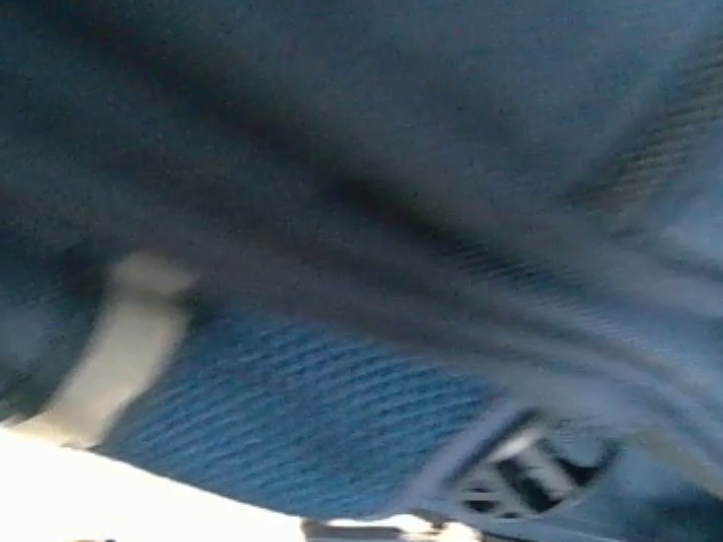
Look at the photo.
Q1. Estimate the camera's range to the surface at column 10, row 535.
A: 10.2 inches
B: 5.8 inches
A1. B

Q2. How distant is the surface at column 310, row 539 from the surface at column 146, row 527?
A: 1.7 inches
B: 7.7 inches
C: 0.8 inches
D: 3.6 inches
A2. A

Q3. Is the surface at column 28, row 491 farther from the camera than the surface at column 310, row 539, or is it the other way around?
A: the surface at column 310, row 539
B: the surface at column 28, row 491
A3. A

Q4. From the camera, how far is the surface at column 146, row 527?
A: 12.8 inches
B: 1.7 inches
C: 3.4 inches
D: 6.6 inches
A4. D

